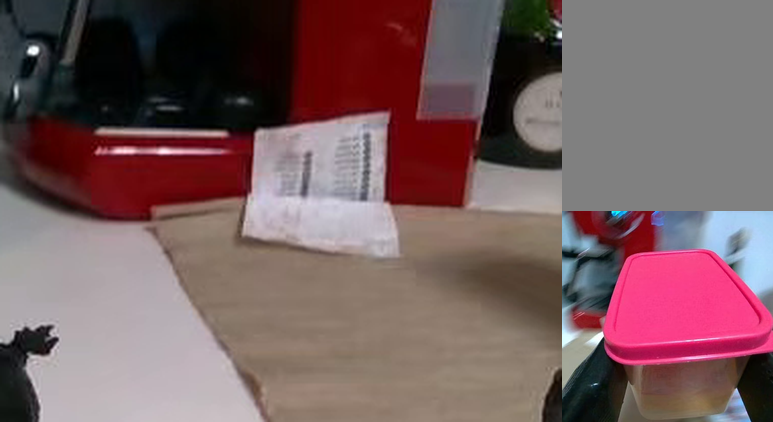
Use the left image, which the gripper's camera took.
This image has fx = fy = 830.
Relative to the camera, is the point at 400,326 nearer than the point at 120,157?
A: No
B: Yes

B

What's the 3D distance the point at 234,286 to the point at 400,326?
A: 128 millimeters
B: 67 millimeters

B

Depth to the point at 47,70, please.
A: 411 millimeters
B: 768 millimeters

A

